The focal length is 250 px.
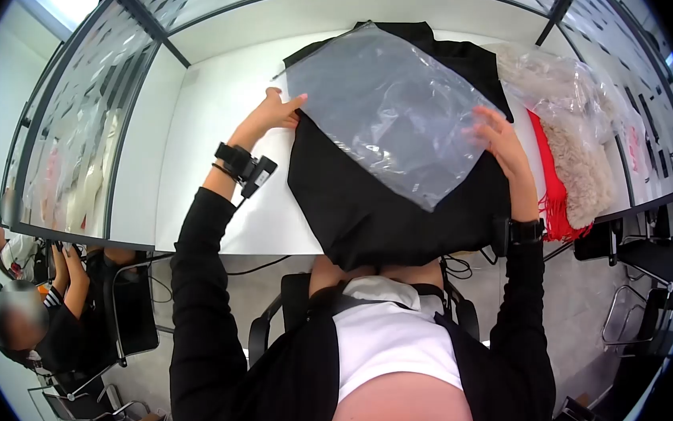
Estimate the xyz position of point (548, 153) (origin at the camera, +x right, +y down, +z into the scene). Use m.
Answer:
(0.421, -0.107, 0.336)

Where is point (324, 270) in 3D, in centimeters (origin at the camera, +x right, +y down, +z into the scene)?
(-3.0, 15.0, 60.3)

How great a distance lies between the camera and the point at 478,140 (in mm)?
330

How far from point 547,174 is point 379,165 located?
344 millimetres

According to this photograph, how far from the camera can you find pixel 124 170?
1.400 feet

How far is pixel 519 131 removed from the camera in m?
0.366

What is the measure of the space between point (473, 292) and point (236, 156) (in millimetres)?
1060

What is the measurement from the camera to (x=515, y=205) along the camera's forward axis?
0.306 metres

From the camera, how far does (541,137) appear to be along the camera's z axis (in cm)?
34.4

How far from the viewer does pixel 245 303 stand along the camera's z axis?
1.078m

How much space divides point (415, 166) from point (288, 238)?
8.97 inches

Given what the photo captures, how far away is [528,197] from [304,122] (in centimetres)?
38.6

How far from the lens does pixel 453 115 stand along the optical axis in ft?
1.165

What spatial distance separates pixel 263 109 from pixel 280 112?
0.091 ft

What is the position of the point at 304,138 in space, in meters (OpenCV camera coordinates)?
(-0.054, -0.121, 0.399)

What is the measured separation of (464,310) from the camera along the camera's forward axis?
0.450 meters

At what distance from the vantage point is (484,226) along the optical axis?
349 millimetres
